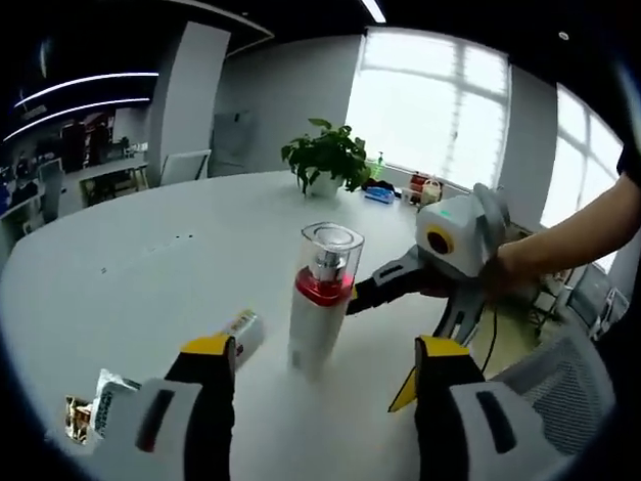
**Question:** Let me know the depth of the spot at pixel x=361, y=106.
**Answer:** 2073 mm

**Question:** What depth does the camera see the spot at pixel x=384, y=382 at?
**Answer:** 208 mm

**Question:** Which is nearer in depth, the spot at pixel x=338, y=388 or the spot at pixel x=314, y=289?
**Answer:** The spot at pixel x=314, y=289

